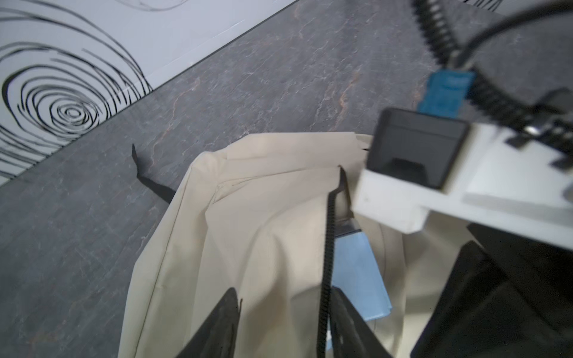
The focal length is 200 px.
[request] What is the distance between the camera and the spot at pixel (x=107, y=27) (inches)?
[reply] approximately 13.8 in
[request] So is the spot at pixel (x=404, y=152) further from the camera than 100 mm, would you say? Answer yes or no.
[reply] no
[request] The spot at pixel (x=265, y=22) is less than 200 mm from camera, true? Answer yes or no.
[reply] no
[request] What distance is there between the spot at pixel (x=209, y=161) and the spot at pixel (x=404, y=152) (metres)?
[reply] approximately 0.224 m
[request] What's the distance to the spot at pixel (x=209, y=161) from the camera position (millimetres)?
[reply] approximately 252 mm
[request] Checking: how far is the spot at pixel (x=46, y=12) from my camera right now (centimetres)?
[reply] approximately 30.5 cm
